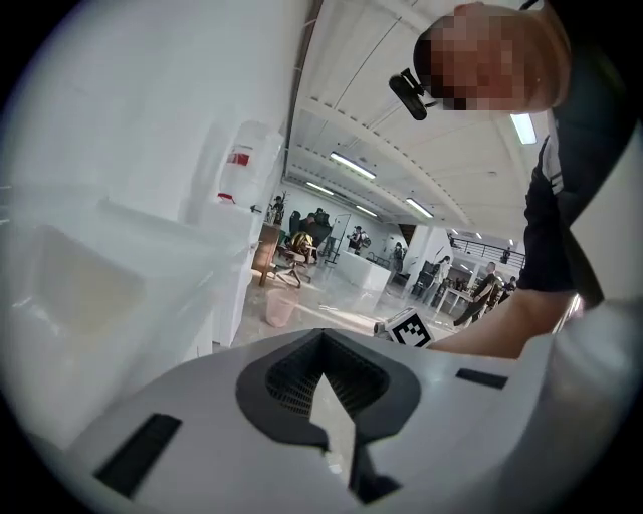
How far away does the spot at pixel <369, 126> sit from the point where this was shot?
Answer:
approximately 2.19 m
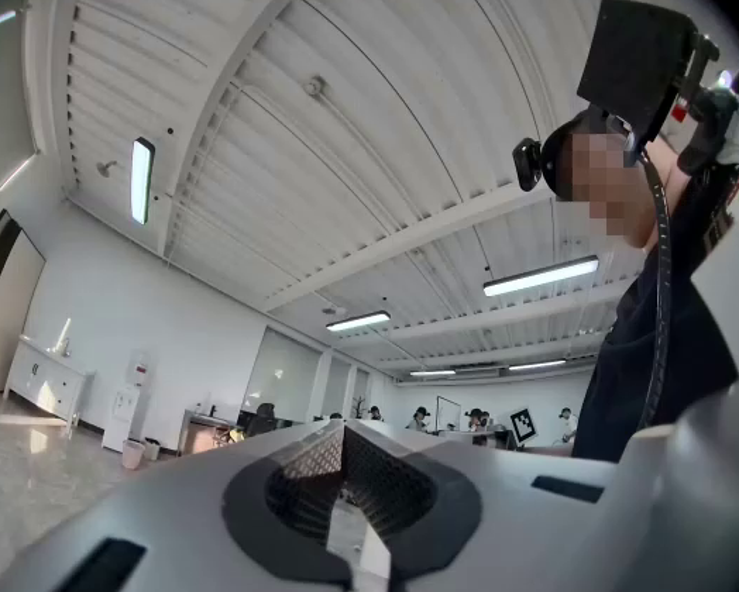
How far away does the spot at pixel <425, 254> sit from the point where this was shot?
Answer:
approximately 2.42 m
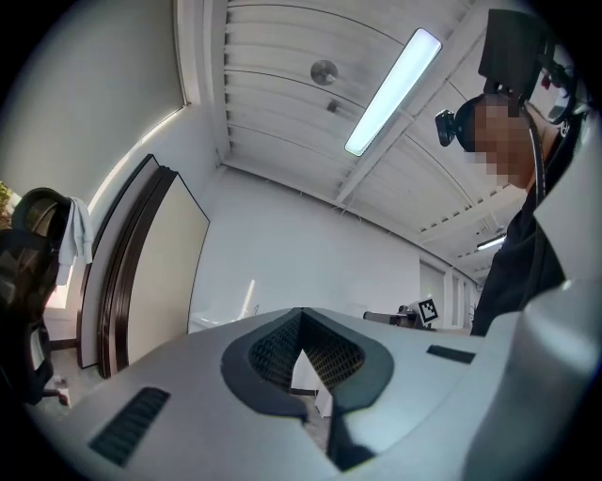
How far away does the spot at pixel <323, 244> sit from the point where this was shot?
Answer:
approximately 2.11 m
